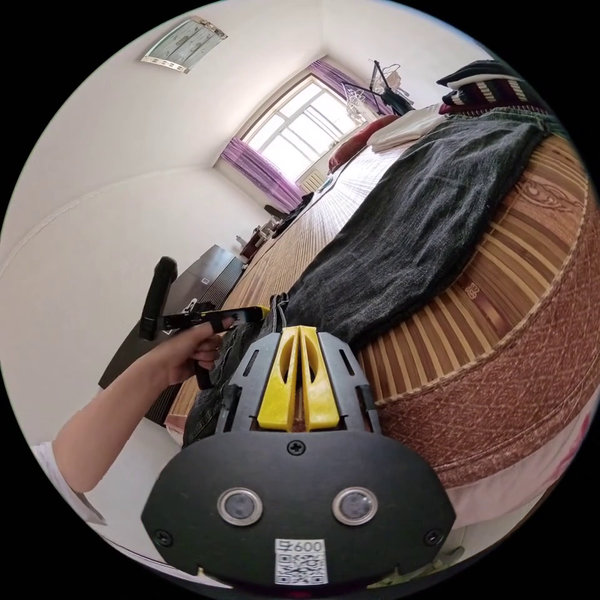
* **distance from the surface at (316, 311) to the surface at (304, 314):** 0.037 m
* **distance camera to the surface at (304, 314):** 0.331 m
* **the surface at (316, 311) depth value:** 0.301 m
